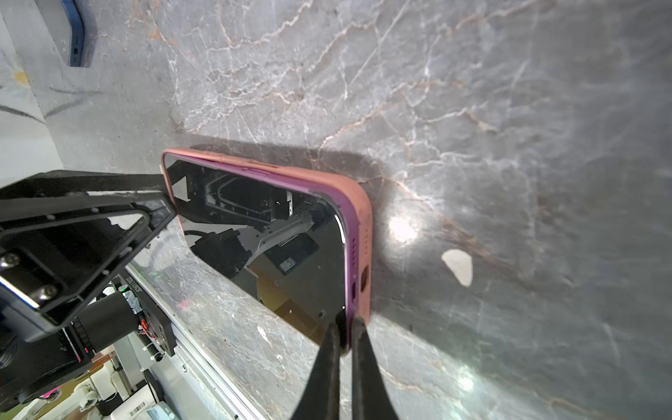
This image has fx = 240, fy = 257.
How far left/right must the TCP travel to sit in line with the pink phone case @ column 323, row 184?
Best guess: 7 millimetres left.
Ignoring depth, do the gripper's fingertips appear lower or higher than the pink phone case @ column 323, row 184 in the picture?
In the picture, the gripper's fingertips appear lower than the pink phone case @ column 323, row 184.
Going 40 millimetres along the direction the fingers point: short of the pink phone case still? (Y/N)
N
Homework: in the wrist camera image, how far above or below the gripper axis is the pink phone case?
Should be 54 millimetres up.
